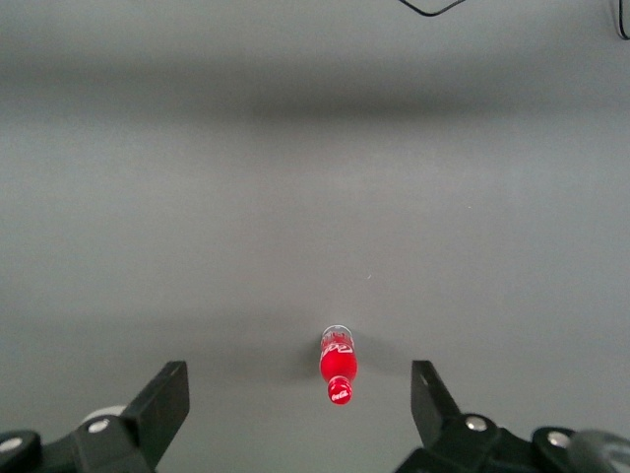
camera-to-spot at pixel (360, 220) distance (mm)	627
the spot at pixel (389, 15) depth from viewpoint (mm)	601
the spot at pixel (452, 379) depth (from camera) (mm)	664
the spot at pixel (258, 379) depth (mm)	648
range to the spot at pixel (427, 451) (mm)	89
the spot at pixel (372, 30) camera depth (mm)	604
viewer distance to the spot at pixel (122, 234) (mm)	628
